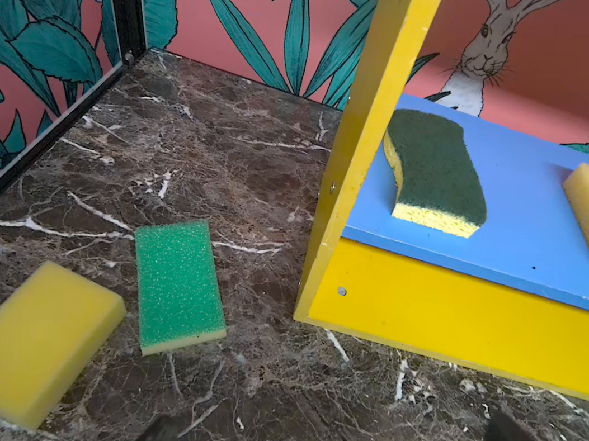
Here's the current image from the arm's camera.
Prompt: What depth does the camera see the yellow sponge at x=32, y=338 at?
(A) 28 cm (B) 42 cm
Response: (A)

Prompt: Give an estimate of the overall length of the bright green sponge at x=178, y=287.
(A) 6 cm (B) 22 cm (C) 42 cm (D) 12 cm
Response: (D)

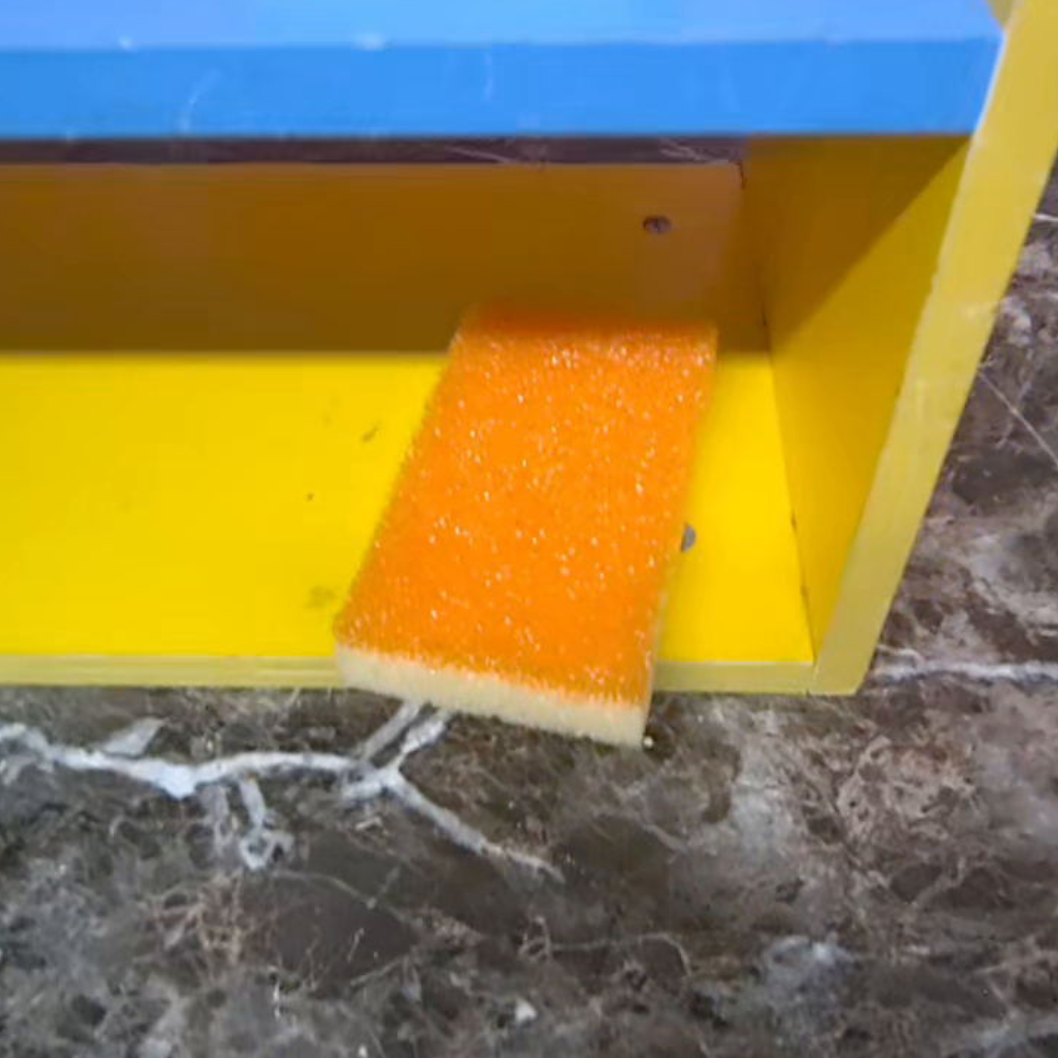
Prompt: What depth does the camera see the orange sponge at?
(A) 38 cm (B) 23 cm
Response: (B)

